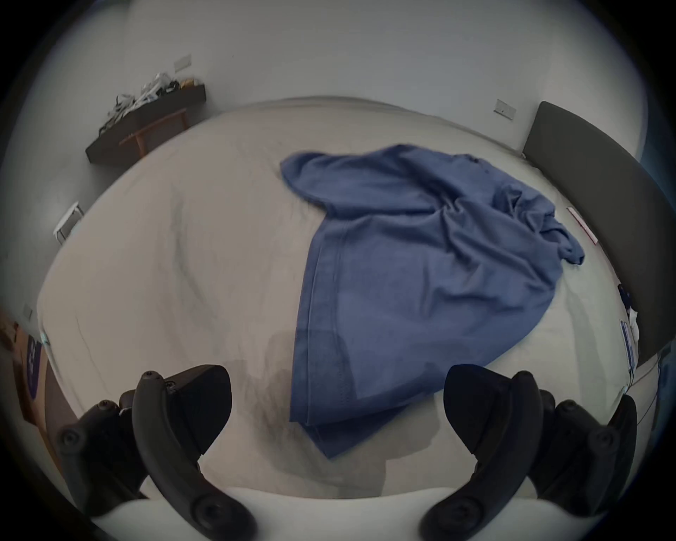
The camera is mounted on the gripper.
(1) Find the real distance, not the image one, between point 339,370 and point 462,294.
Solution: 12.1 cm
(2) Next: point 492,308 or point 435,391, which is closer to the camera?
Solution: Point 435,391
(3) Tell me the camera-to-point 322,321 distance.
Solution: 14.3 cm
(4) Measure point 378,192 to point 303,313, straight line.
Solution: 18.4 cm
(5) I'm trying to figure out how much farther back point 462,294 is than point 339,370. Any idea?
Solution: 3.2 cm
